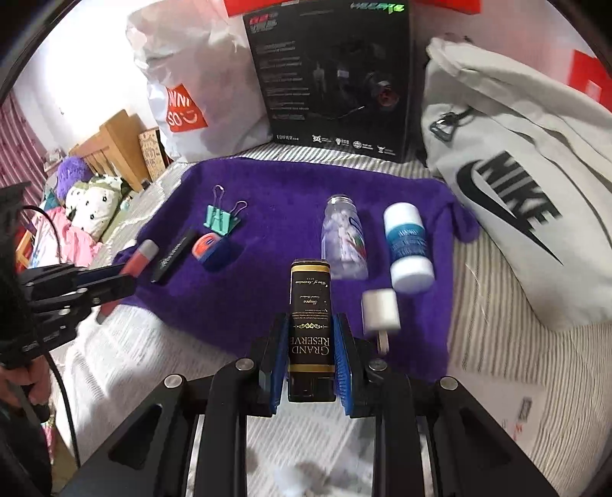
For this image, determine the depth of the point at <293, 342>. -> Somewhere near 111 millimeters.
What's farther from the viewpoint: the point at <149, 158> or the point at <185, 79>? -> It would be the point at <149, 158>.
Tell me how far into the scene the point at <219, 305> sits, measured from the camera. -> 208 millimeters from the camera.
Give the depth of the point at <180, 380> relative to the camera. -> Estimated at 64 millimeters.
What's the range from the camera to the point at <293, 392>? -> Approximately 101 millimeters.
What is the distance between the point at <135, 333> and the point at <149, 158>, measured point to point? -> Estimated: 726 millimeters.
